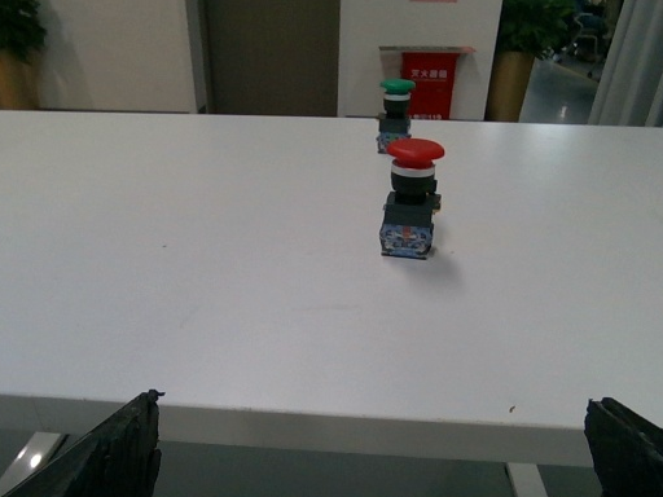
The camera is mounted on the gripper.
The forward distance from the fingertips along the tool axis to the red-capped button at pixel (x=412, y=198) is 26.2 cm.
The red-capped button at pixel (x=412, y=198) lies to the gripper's right.
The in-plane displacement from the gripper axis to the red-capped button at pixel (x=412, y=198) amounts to 5.2 cm right and 4.9 cm down.
